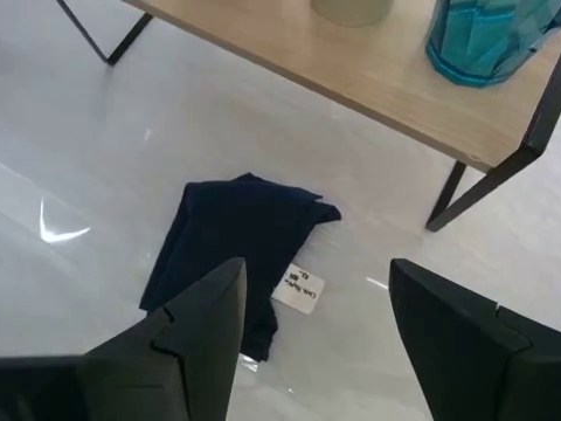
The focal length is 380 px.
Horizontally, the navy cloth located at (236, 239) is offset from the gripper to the left.
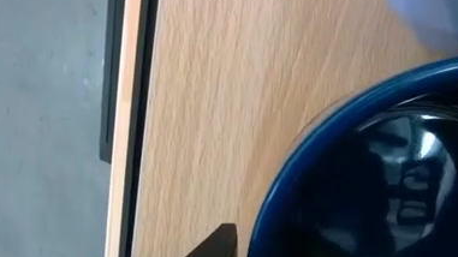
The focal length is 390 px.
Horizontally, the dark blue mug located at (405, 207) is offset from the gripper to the right.
